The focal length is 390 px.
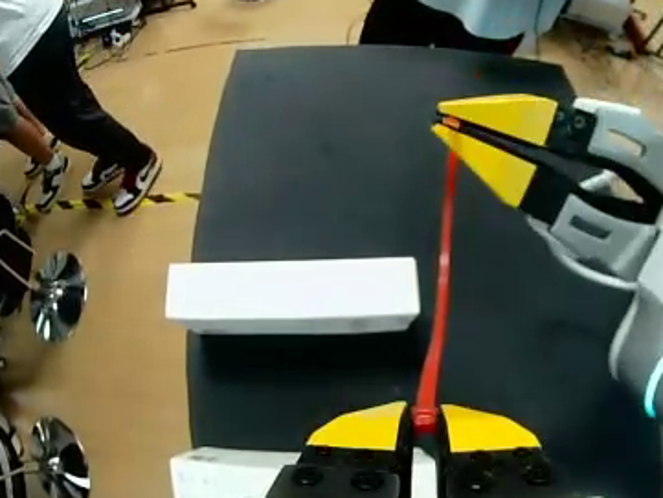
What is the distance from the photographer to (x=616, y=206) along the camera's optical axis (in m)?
0.147

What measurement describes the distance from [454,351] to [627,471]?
0.340m

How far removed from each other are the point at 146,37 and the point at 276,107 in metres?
1.910

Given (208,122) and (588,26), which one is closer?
(208,122)

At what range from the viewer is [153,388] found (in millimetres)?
1217

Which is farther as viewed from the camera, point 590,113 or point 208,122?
point 208,122

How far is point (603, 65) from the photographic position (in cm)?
171.0

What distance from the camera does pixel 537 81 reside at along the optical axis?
643mm

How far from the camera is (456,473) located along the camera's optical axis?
2.45 inches

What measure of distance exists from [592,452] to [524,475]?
53.0 centimetres

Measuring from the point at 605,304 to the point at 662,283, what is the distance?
1.444 feet

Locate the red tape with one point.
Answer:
(443, 282)

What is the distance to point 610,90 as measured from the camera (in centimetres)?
163.0

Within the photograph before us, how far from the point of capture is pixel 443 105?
13.9 cm

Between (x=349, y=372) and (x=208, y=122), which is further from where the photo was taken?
(x=208, y=122)

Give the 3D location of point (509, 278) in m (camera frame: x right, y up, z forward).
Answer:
(0.248, -0.043, 0.505)

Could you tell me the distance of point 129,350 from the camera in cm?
127.2

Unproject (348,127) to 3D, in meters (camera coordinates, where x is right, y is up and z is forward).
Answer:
(0.022, 0.195, 0.609)

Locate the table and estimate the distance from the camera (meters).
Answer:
[311,151], 0.594 meters
